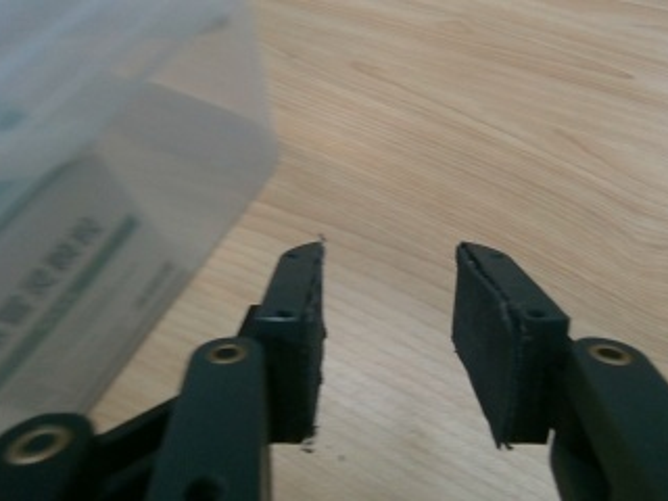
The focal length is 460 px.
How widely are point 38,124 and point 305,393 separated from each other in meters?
0.089

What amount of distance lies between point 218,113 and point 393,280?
9.3 centimetres

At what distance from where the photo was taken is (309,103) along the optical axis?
24.3 centimetres

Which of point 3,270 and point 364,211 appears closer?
point 3,270

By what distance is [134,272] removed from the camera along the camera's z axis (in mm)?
160

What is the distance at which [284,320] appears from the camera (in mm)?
74

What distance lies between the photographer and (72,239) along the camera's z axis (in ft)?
0.426

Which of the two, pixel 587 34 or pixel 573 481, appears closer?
pixel 573 481

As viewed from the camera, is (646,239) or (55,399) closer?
(55,399)

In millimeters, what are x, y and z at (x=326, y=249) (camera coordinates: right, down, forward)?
(-3, 0, 197)

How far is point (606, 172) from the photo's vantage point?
0.209 meters

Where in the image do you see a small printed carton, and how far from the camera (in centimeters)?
(36,303), 13.0 centimeters

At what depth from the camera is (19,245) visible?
0.383 feet

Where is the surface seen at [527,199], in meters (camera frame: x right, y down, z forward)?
(0.088, -0.023, 0.204)

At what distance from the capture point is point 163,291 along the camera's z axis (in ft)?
0.590

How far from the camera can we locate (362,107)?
239mm

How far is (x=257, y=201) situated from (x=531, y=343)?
0.527ft

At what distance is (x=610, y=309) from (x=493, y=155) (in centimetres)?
8.8
